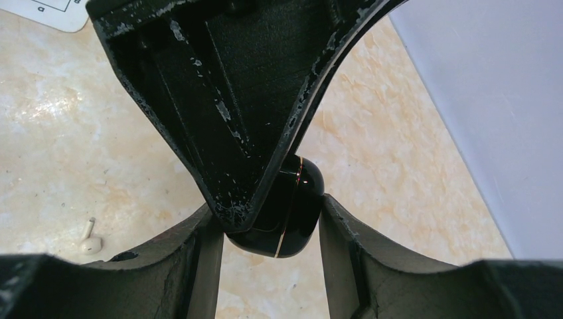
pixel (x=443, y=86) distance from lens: 536 millimeters
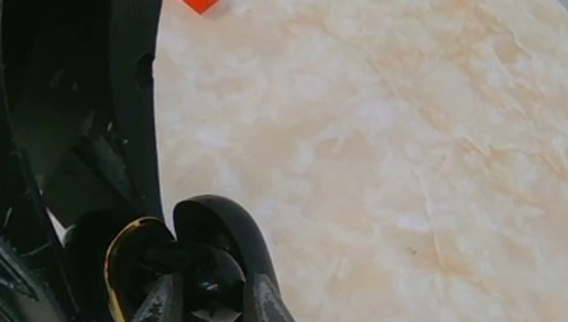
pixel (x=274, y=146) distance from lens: 452 millimeters
